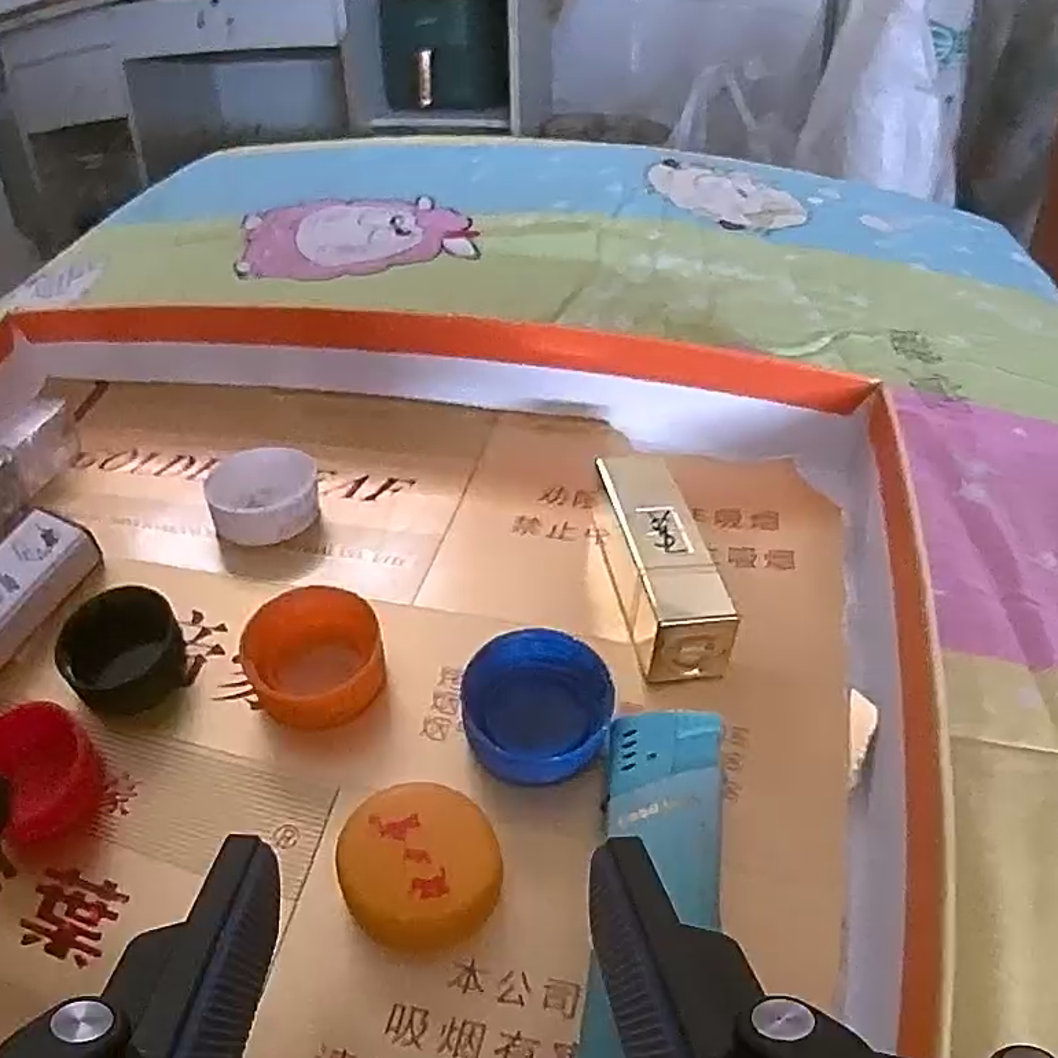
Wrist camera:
The horizontal direction the white cap at (261, 495) must move in the image to reach the gold box at (667, 570) is right.
In order to be centred horizontally, the orange-rimmed cardboard tray at (907, 577) would have to be shifted to the left.
Carrying the yellow cap at (419, 866) to the orange-rimmed cardboard tray at (907, 577) means a horizontal move to the right in the frame.
the yellow cap at (419, 866) is the destination; in depth from the camera, the white cap at (261, 495) goes closer
